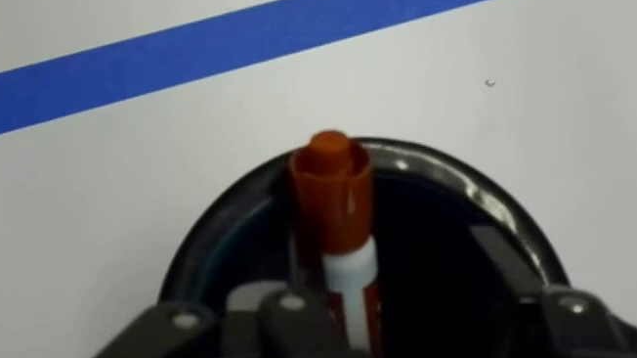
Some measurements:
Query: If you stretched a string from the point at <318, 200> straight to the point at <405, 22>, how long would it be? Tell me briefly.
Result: Close to 159 millimeters.
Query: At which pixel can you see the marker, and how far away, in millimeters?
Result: <346, 220>, 157 millimeters
